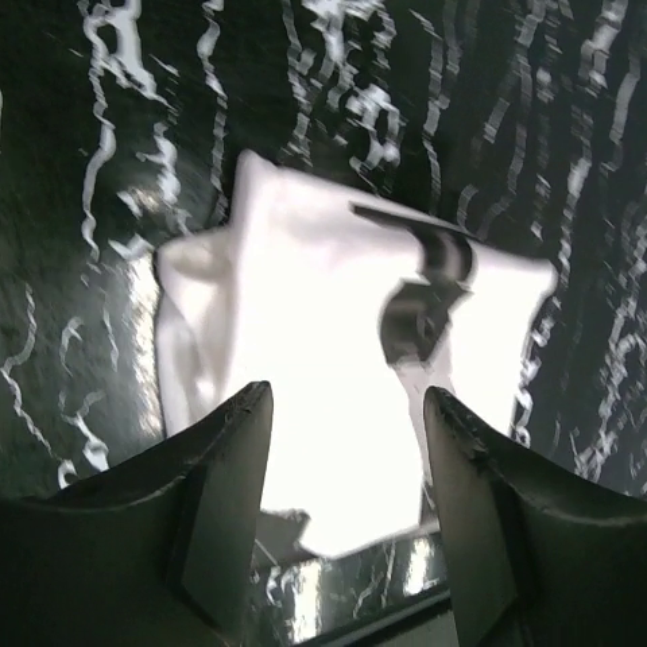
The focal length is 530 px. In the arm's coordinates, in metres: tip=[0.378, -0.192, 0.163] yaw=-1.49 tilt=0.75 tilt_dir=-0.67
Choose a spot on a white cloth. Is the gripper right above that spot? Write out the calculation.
White cloth: pixel (276, 295)
Spot straight below the gripper: (206, 289)
Gap right in the image ≈ 0.028 m
Gap up in the image ≈ -0.002 m
Image right, in the arm's axes = (cos(yaw), sin(yaw)) = (cos(-1.49), sin(-1.49)) = (0.081, -0.997)
Image up, in the arm's axes = (-sin(yaw), cos(yaw)) = (0.997, 0.081)
Move = gap right × image right + gap up × image up = 0.028 × (0.081, -0.997) + (-0.002) × (0.997, 0.081) = (0.000, -0.028) m
Target = tip + move = (0.378, -0.192) + (0.000, -0.028) = (0.378, -0.220) m
Distance to move = √(0.000² + (-0.028)²) = 0.028 m
Lined up (within 0.02 m)? 0.028 ≥ 0.02, so no
